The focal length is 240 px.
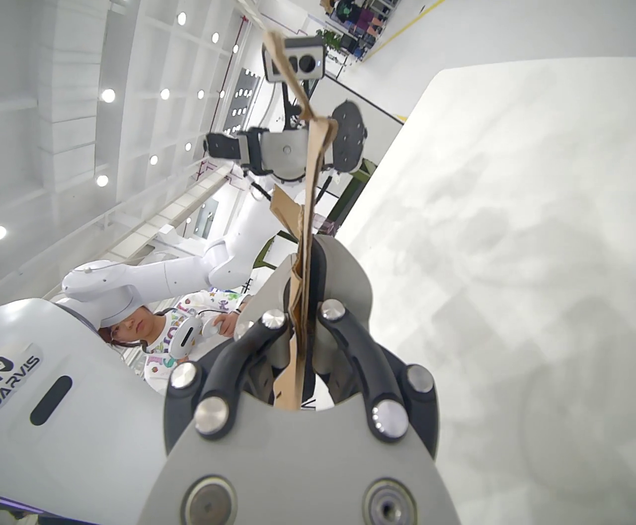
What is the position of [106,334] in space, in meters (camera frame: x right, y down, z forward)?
(-0.689, 0.299, 0.726)

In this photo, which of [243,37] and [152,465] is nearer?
[152,465]

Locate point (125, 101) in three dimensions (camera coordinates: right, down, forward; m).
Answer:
(-3.133, -2.347, 3.685)

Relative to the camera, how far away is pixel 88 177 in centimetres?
380.1

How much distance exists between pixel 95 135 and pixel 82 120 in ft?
1.160

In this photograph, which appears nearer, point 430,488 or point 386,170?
point 430,488

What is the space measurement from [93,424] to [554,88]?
2.380 ft

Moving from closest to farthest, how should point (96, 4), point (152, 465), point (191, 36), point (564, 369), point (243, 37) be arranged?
point (564, 369) → point (152, 465) → point (96, 4) → point (191, 36) → point (243, 37)

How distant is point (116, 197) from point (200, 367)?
581.4cm

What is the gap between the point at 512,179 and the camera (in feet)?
0.778

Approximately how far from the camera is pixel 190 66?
4433 millimetres

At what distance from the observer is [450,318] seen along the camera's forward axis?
24.6cm

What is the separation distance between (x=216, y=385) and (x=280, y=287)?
0.043 m

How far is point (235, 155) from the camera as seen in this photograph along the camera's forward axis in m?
0.232

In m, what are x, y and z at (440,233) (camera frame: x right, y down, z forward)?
(0.165, -0.015, 0.308)

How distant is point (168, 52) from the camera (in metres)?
3.864

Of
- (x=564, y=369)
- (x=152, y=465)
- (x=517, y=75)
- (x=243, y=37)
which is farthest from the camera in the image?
(x=243, y=37)

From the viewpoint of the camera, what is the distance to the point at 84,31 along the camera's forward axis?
9.079 ft

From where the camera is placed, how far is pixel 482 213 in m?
0.258

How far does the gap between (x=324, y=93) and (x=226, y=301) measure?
1.219 m

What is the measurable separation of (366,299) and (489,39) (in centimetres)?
185.8

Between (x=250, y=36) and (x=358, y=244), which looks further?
(x=250, y=36)

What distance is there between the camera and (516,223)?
216mm
